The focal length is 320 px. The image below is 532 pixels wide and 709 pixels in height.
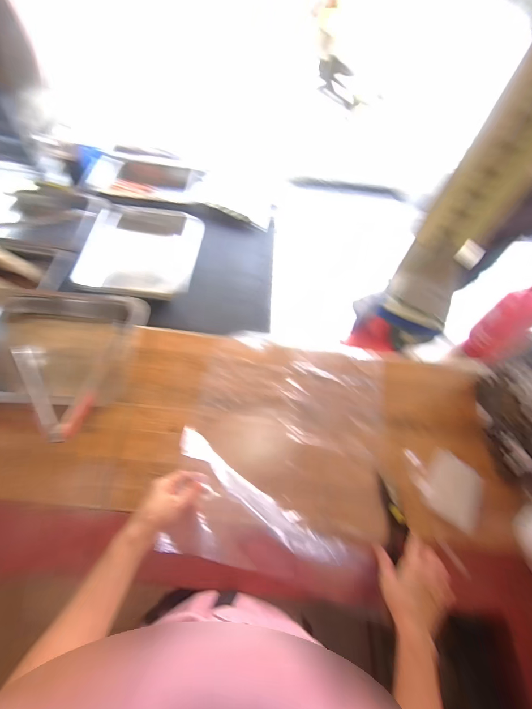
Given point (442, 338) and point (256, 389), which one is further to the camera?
point (442, 338)

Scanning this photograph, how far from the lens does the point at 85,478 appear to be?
0.548m

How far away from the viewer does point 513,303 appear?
1637 mm

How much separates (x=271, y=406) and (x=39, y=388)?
0.448 meters

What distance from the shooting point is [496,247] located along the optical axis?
1.645 m

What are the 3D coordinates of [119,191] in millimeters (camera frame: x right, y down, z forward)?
(-502, -554, 1086)

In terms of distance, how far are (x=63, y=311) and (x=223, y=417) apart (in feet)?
1.641

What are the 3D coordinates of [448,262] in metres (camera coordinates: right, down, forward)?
(0.663, -0.333, 1.202)

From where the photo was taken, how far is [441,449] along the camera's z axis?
65.6cm

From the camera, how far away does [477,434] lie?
694 mm

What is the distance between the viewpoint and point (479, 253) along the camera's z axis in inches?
62.79

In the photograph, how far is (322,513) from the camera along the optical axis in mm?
588

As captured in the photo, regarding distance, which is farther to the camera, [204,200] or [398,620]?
[204,200]

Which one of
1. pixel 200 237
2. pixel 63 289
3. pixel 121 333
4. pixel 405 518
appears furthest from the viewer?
pixel 200 237

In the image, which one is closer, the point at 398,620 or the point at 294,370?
the point at 398,620

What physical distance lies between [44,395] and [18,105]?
113.4cm

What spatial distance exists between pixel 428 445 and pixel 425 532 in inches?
6.41

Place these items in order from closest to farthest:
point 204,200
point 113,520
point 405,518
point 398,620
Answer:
point 398,620 < point 113,520 < point 405,518 < point 204,200

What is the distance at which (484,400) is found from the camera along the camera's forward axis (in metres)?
0.710

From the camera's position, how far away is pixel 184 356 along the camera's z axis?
2.316 feet

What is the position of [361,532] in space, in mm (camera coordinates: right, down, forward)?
(173, 325, 571)

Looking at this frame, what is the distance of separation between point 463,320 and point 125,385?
6.231ft

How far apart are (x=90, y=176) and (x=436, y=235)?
1.229 m
